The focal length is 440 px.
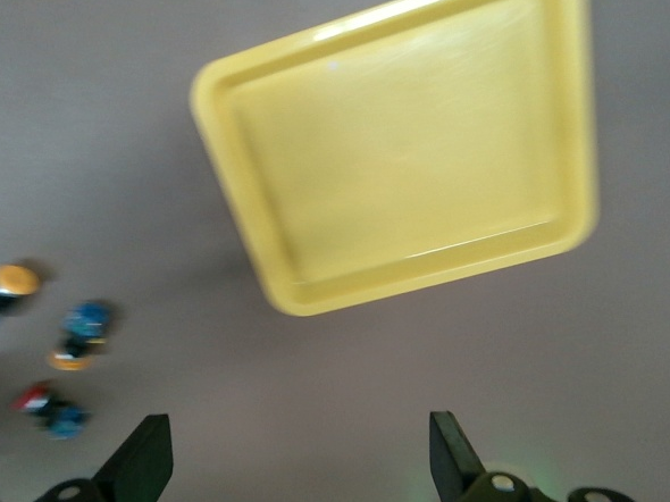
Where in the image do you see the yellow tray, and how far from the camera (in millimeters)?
[408,156], 431 millimeters

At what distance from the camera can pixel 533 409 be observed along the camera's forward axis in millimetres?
557

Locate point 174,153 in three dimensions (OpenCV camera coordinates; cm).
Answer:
(-15.9, -9.6, 43.2)

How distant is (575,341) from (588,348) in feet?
0.067

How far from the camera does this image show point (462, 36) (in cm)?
38.8

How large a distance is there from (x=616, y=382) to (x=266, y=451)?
45.9 cm

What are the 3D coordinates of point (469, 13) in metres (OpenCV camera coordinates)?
(0.115, -0.204, 0.380)

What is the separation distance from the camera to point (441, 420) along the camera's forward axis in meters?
0.139

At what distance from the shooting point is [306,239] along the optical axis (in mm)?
468

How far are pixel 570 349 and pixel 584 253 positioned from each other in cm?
12.5

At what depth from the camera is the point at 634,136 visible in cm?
41.9

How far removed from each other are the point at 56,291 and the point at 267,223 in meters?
0.269

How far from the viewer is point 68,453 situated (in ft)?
1.987

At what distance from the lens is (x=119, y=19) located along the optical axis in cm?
38.5

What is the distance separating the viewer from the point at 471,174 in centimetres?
43.7

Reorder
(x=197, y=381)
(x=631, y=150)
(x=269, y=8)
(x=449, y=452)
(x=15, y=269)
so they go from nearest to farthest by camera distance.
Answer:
1. (x=449, y=452)
2. (x=269, y=8)
3. (x=631, y=150)
4. (x=15, y=269)
5. (x=197, y=381)

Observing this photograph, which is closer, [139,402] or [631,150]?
[631,150]

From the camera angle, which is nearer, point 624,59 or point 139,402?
point 624,59
